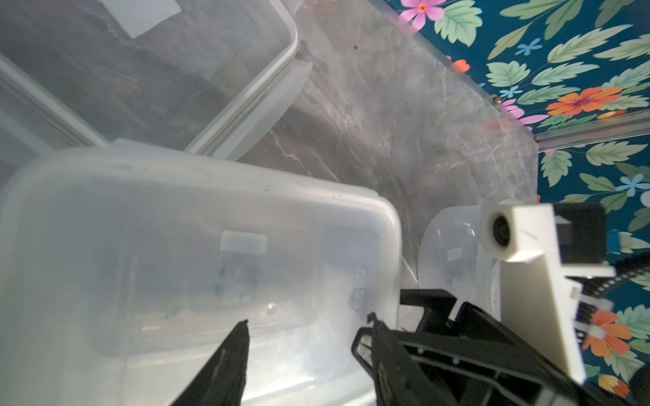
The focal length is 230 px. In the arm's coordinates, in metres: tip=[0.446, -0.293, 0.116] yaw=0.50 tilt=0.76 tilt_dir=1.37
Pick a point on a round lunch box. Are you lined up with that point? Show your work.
Round lunch box: pixel (444, 246)
Where the gripper would land if lowered vertically: (251, 283)
Error right in the image ≈ 0.258 m
Error up in the image ≈ 0.015 m
Image right, in the arm's axes = (cos(yaw), sin(yaw)) = (cos(0.50), sin(0.50)) = (0.878, 0.479)
Image up, in the arm's axes = (-sin(yaw), cos(yaw)) = (-0.479, 0.878)
Move = error right * image right + error up * image up = 0.258 * (0.878, 0.479) + 0.015 * (-0.479, 0.878) = (0.219, 0.137) m
Goal = tip + move = (0.446, -0.293) + (0.219, 0.137) = (0.665, -0.156) m
Length of the move = sqrt(0.219^2 + 0.137^2) = 0.258 m
Lined up (within 0.02 m)? 0.258 >= 0.02, so no
